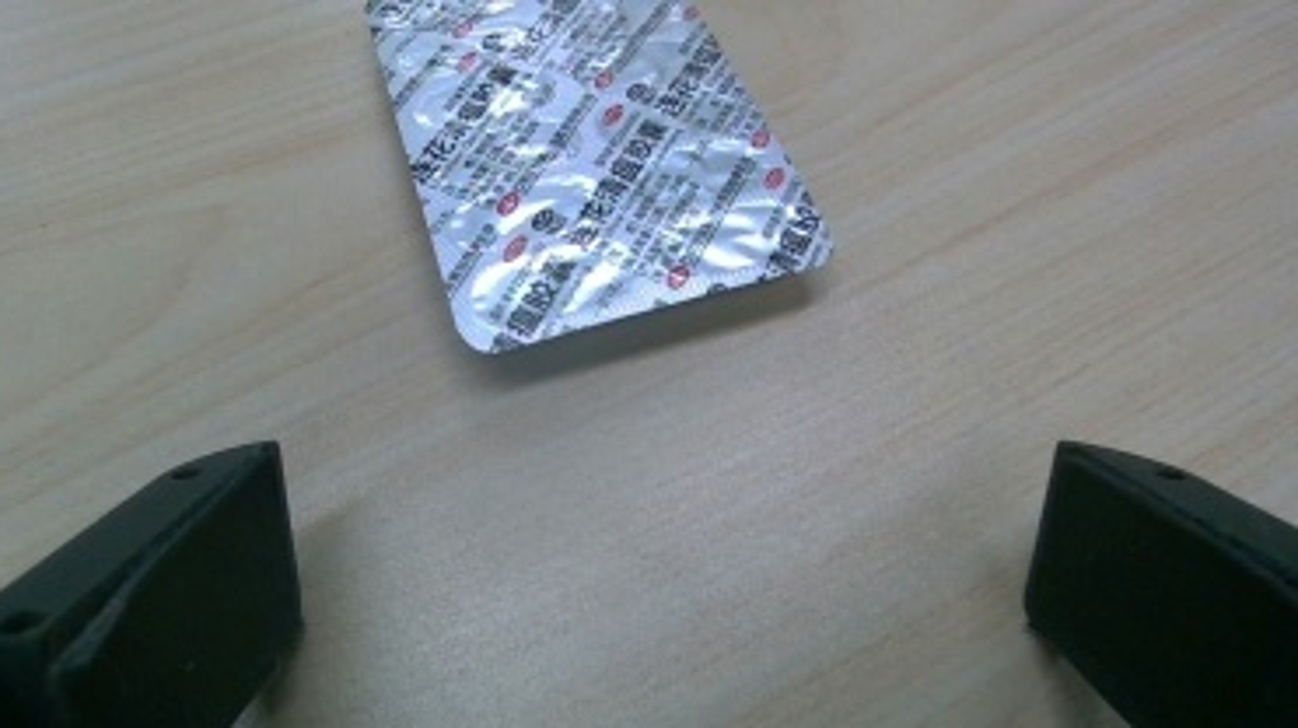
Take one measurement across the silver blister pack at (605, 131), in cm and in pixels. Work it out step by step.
Physical span ≈ 5.7 cm
Opposite edges: (415, 182), (746, 94)
Span in the image = √((746 − 415)² + (182 − 94)²) = 342 px
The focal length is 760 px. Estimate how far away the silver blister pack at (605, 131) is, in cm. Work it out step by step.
Distance from the camera = focal length × physical span ÷ span in the image = 760 × 5.7 ÷ 342 = 12.7 cm
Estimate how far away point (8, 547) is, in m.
0.100
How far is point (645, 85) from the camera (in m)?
0.128
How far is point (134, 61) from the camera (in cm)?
14.3
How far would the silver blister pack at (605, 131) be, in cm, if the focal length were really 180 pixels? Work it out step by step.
Distance from the camera = focal length × physical span ÷ span in the image = 180 × 5.7 ÷ 342 = 3.0 cm
